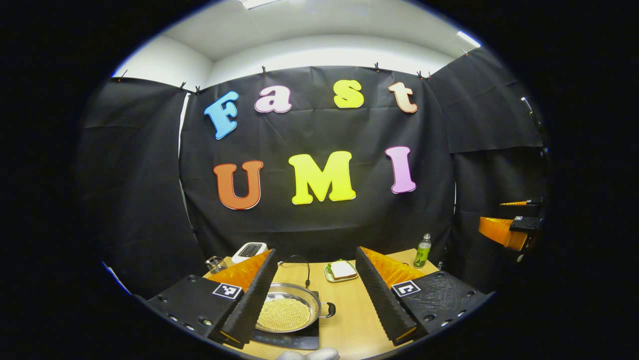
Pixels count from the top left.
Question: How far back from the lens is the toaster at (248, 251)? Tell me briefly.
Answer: Around 0.609 meters.

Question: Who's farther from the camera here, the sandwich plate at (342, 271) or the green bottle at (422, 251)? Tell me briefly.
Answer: That would be the sandwich plate.

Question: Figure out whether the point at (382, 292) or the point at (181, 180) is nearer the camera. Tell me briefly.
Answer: Pretty sure it's the point at (382, 292).

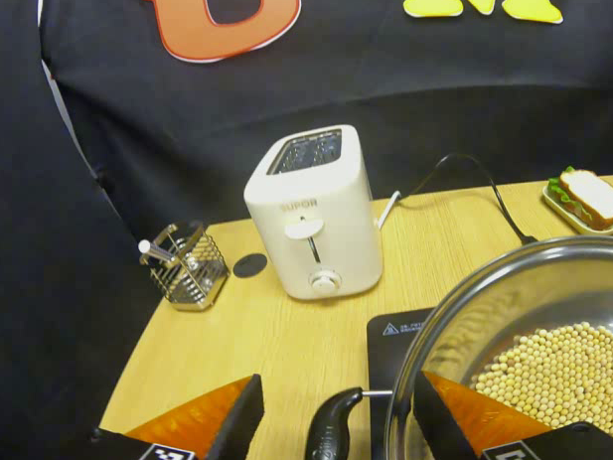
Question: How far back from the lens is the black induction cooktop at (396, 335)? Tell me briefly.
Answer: Around 0.236 meters.

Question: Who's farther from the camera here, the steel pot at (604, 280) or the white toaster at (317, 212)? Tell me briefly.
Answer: That would be the white toaster.

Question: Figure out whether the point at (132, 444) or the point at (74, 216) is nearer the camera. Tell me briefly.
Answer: Pretty sure it's the point at (132, 444).

